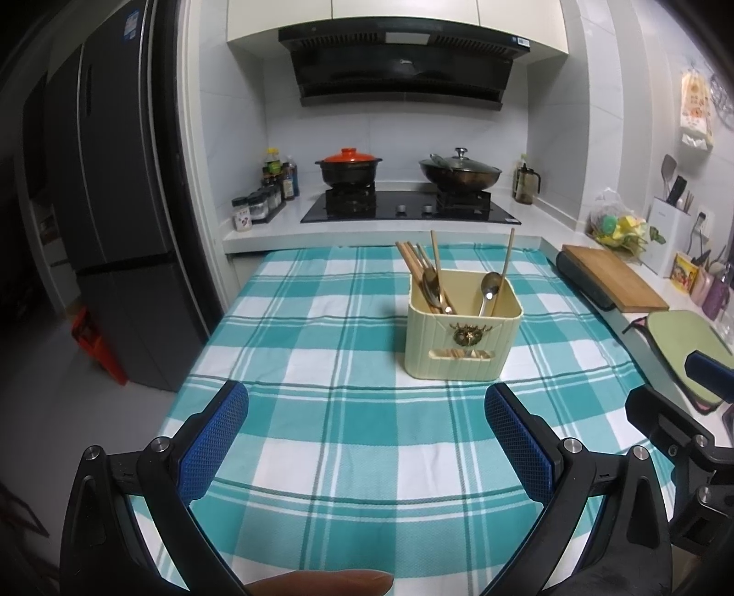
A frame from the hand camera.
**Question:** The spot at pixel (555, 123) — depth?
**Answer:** 79 cm

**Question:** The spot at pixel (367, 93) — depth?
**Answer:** 98 cm

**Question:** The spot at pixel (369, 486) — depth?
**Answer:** 28 cm

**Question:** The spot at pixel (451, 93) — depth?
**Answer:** 91 cm

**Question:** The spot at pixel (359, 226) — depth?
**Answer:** 83 cm

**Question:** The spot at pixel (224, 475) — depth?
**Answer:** 28 cm

